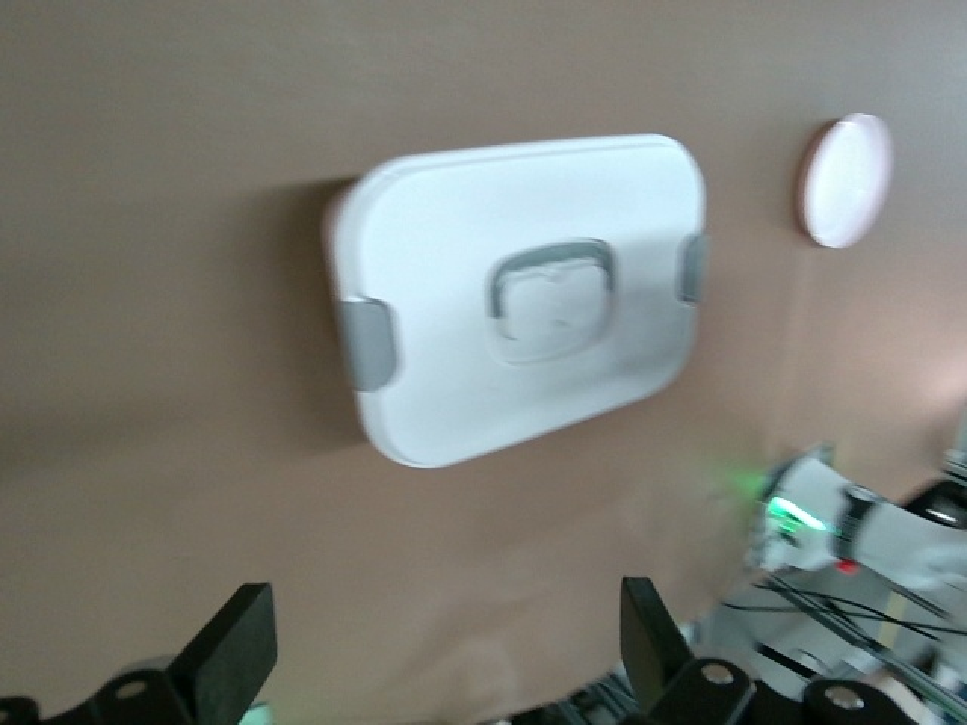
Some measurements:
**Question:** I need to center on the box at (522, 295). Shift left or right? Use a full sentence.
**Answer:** Measured against the claw, the box at (522, 295) lies right.

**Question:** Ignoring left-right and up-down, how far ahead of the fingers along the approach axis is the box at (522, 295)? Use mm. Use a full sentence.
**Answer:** The forward offset of the box at (522, 295) from the gripper's fingertips along the gripper's pointing direction is 291 mm.

